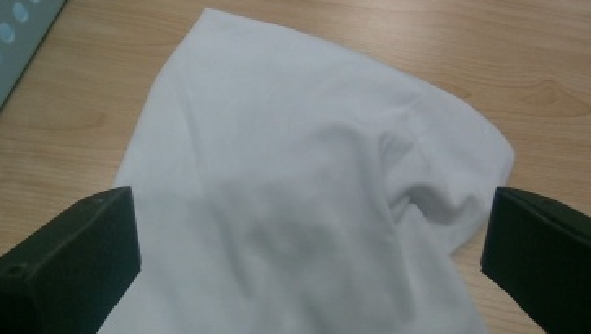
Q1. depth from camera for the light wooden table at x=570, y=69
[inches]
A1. The camera is 8.4 in from the light wooden table at x=570, y=69.

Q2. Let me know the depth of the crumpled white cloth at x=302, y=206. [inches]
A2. About 5.2 in.

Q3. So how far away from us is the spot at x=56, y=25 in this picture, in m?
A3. The depth is 0.204 m.

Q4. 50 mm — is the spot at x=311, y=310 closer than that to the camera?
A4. no

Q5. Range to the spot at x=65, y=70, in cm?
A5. Roughly 19.0 cm from the viewpoint.

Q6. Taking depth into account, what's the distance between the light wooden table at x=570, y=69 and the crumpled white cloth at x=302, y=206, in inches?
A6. They're about 7.5 in apart.

